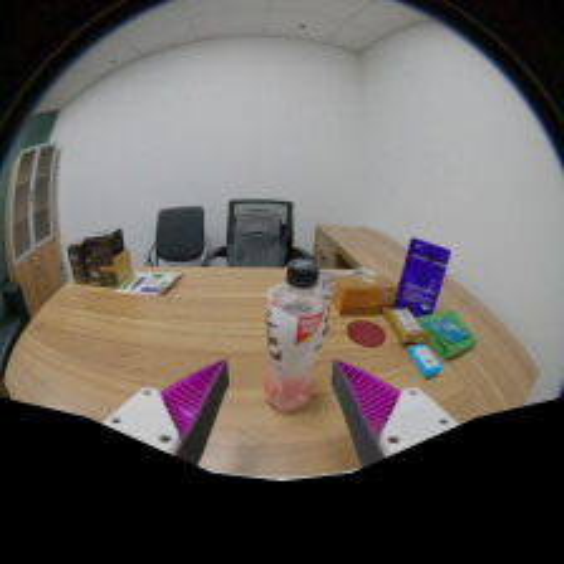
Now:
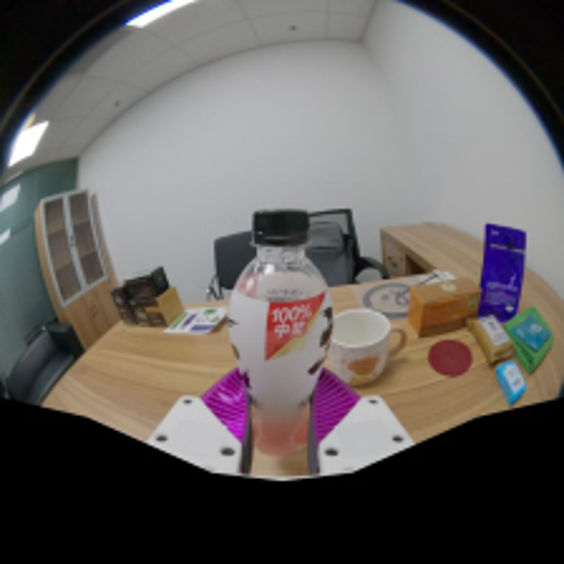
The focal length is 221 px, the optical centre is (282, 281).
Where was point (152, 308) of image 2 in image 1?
[107, 268]
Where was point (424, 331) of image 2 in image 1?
[344, 310]
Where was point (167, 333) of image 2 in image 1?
[118, 293]
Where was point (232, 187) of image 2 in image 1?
[187, 161]
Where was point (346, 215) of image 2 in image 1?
[287, 207]
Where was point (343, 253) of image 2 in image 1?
[278, 240]
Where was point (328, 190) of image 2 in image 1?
[276, 180]
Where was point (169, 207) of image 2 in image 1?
[123, 171]
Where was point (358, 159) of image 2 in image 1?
[311, 159]
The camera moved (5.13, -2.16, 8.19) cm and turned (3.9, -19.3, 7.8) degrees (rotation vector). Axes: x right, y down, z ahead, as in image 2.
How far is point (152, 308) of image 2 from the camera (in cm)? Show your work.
Match in image 1: (107, 268)
Lens distortion: too large to triangulate
Depth: about 56.0 cm
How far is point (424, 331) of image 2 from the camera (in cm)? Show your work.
Match in image 1: (344, 310)
Lens distortion: too large to triangulate
Depth: about 33.0 cm
